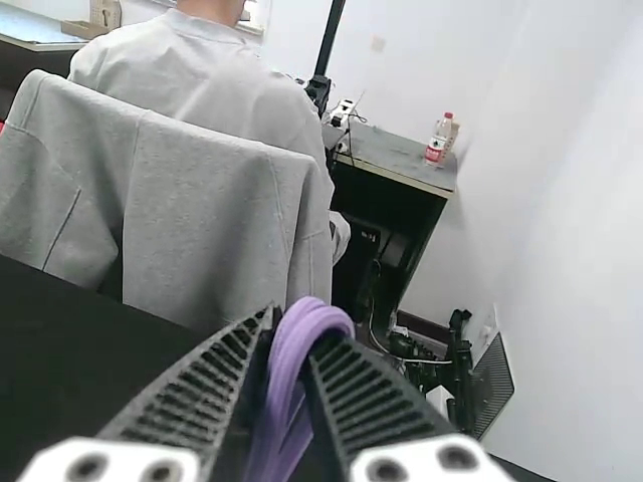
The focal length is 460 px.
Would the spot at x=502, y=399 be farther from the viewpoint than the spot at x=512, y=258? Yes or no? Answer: No.
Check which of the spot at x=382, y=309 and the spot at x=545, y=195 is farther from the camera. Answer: The spot at x=382, y=309.
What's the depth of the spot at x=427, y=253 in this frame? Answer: 198 centimetres.
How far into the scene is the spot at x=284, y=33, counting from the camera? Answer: 211 centimetres.
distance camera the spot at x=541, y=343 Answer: 124 centimetres.
